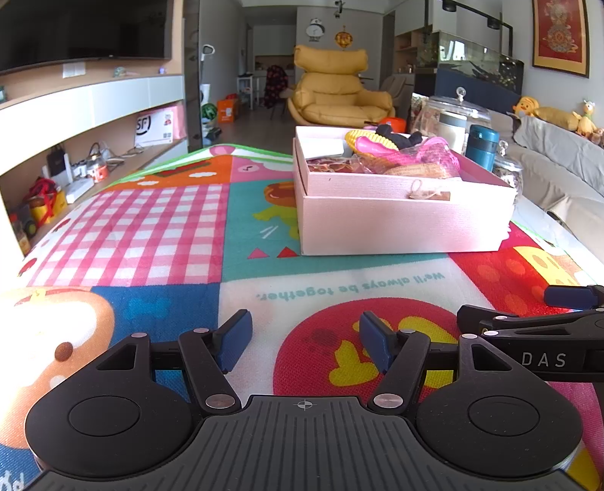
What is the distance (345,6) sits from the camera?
3814mm

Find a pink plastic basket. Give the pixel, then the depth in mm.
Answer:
(440, 149), 259 mm

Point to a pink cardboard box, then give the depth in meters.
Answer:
(402, 223), 0.214 meters

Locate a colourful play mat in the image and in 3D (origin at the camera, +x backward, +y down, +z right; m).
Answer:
[158, 227], at (-0.257, -0.018, -0.141)

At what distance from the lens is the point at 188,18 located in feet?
5.400

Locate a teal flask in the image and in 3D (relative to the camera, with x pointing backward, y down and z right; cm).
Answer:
(482, 141), at (-43.5, -19.7, 33.9)

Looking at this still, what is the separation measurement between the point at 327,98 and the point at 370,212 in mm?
2166

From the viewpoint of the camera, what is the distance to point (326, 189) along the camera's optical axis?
19.8 cm

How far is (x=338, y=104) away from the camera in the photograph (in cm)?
202.4

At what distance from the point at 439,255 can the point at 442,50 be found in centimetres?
239.2

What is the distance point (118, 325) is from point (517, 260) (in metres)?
0.346

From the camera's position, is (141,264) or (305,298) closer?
(305,298)

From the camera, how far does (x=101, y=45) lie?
0.877 meters

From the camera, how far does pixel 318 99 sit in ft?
6.561

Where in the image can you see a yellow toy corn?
(352, 137)

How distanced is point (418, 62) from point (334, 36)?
10.728ft

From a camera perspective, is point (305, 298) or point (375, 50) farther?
point (375, 50)

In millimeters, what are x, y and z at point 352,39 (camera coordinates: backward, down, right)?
(-4281, -3885, 936)

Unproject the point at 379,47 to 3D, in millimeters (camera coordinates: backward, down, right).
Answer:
(-4276, -3726, 1442)

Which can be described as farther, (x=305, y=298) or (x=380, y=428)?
(x=305, y=298)

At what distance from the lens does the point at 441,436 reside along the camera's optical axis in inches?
1.76

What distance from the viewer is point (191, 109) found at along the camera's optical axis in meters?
2.096
